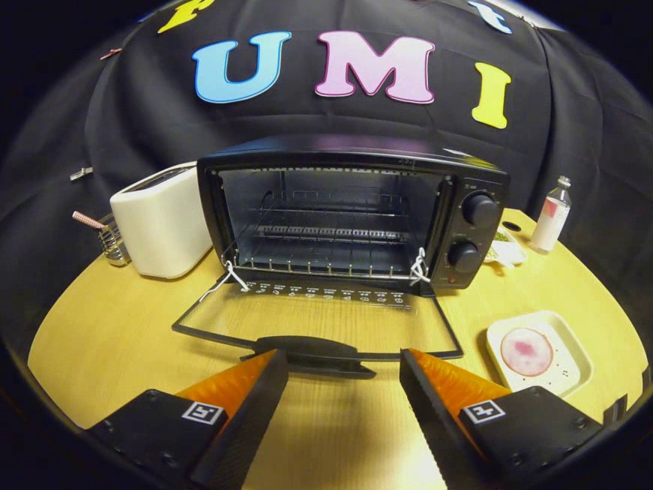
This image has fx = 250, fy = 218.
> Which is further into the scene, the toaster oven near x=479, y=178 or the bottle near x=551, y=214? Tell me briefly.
the bottle
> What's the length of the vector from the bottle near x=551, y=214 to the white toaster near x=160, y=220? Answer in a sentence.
That's roughly 69.8 cm.
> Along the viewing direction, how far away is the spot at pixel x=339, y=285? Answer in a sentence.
It's about 29.1 cm away.
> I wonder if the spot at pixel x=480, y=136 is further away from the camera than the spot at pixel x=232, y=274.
yes
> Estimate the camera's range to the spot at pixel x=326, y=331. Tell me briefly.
Close to 25.6 cm.
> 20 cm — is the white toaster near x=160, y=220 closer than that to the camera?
no
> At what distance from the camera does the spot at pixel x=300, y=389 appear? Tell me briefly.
Close to 19.1 cm.
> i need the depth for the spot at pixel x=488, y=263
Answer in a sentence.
The depth is 36.1 cm.
